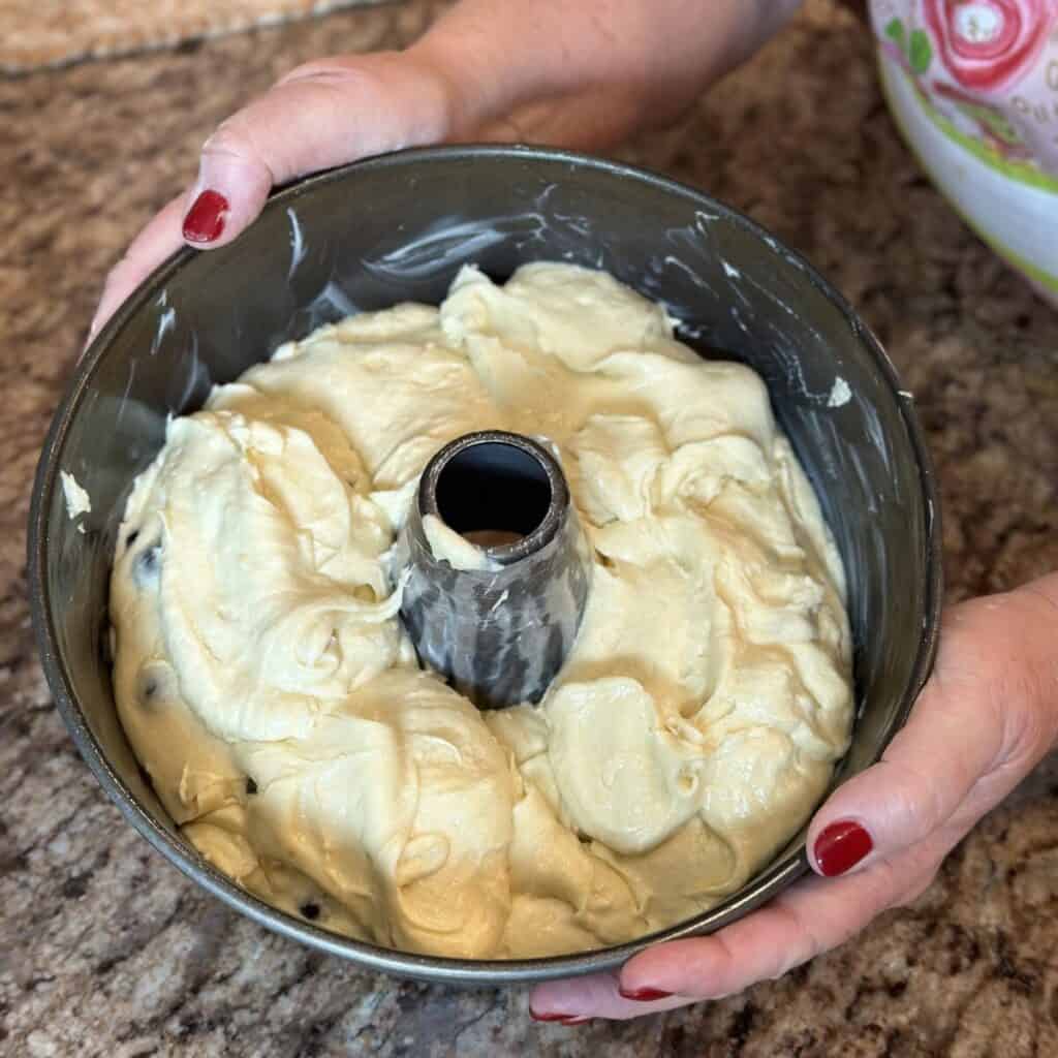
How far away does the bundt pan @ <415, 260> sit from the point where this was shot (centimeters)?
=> 59.8 centimeters
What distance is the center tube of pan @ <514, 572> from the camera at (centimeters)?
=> 49.6 centimeters
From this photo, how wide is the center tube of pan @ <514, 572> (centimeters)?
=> 5.1 centimeters
